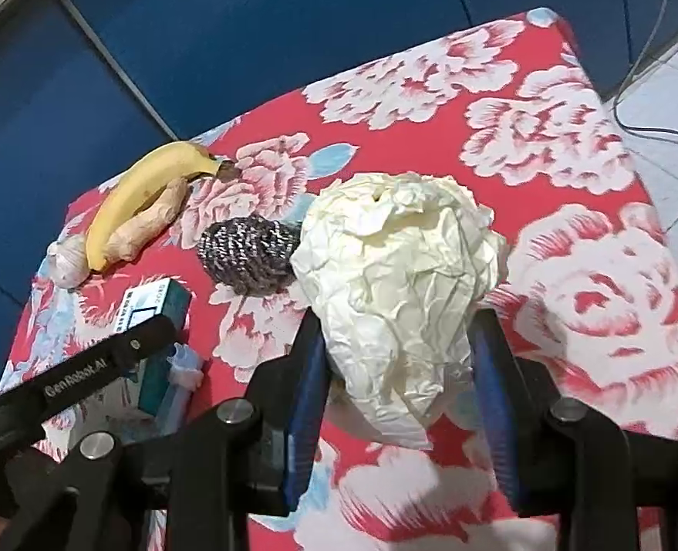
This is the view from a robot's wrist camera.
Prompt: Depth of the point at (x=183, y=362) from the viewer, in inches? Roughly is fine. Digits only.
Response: 10

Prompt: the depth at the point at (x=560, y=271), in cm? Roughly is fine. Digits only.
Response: 19

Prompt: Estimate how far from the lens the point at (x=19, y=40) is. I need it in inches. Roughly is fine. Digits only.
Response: 17

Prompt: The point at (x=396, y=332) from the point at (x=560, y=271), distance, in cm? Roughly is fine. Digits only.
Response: 12

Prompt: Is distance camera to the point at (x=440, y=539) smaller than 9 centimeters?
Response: No.

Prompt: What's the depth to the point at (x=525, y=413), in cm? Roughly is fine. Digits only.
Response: 8

